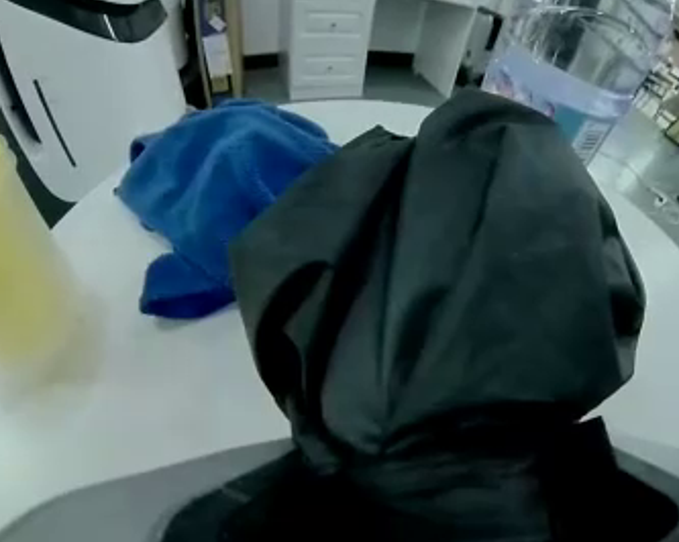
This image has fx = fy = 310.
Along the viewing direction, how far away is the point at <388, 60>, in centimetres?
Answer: 200.7
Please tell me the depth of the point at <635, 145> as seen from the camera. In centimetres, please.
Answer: 172.5
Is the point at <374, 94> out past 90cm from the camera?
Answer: yes
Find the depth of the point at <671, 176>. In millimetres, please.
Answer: 1481
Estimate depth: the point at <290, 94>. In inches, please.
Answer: 61.9
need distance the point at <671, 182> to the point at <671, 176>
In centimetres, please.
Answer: 12.8
